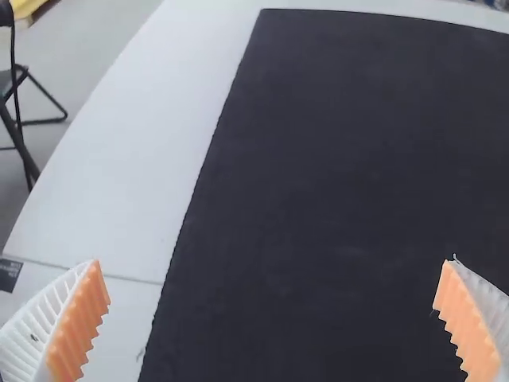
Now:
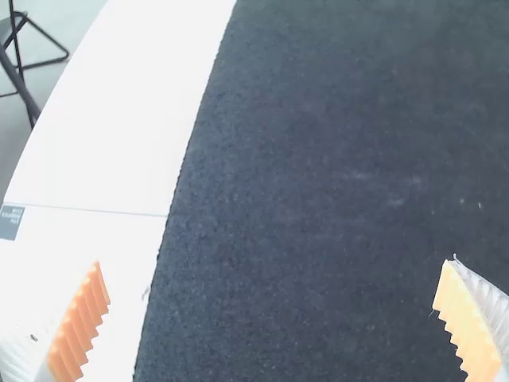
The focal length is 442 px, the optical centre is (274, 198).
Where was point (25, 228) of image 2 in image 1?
[23, 282]
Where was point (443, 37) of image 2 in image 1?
[437, 113]
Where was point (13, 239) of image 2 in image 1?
[10, 291]
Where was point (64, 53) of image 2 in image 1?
[62, 114]
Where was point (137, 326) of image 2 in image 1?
out of view
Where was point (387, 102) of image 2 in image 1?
[380, 179]
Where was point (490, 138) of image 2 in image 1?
[480, 211]
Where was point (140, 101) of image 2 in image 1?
[139, 170]
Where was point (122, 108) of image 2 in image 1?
[122, 176]
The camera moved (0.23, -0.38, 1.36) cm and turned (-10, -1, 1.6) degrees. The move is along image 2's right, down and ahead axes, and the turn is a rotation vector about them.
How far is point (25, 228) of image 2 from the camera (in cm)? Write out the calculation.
Same point in image 1: (23, 282)
Lens distortion: too large to triangulate
Depth ≈ 45.4 cm
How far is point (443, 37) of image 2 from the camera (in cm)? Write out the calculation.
Same point in image 1: (437, 113)
Lens distortion: too large to triangulate
Depth ≈ 53.3 cm
